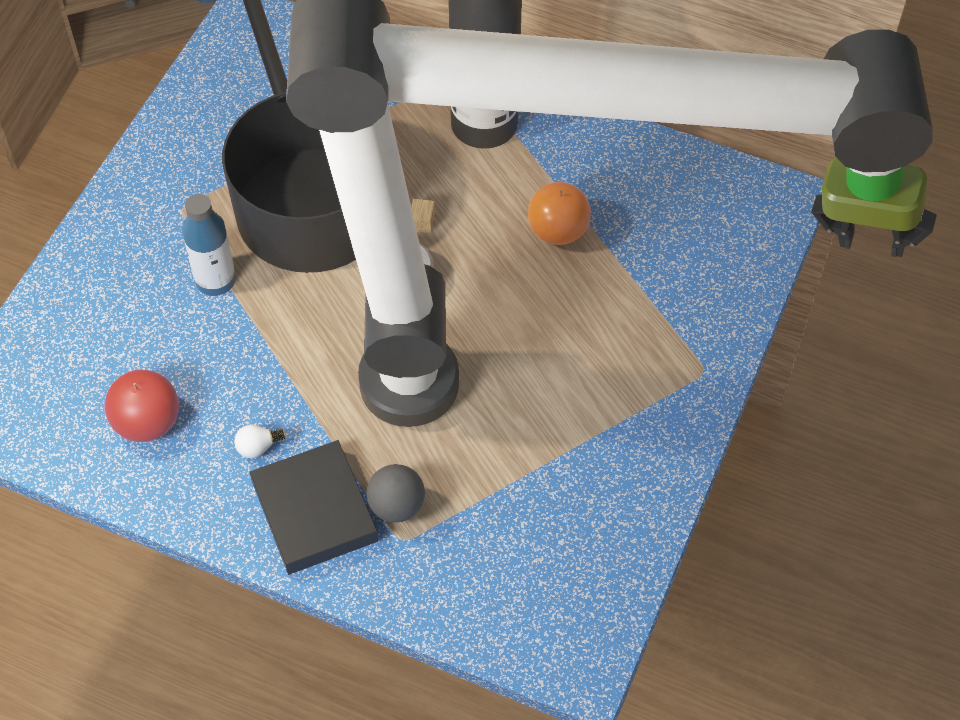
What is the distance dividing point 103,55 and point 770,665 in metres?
1.697

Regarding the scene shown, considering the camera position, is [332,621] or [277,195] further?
[277,195]

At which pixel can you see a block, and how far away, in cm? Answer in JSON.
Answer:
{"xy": [423, 214], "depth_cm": 209.7}

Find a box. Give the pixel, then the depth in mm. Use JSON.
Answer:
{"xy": [313, 507], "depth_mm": 1880}

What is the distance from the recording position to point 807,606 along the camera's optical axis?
2.649m

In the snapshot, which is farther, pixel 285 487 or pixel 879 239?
pixel 879 239

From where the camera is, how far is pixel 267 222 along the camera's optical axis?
2002mm

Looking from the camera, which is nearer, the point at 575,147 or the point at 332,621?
the point at 332,621

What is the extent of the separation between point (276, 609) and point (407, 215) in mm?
1125

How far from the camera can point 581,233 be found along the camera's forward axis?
2.073 meters

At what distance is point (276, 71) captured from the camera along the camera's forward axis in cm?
209.3

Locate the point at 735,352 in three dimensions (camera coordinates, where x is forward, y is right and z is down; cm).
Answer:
(202.1, 30.7, -0.9)

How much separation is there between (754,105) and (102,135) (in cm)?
189.0

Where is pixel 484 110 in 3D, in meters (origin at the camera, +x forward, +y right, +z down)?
(2.119, 0.006, -0.314)

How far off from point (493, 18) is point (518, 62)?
51.0cm

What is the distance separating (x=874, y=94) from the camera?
4.966 ft

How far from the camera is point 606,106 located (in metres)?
1.515

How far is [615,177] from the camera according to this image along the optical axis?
2160 millimetres

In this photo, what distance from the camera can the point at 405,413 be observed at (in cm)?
193.8
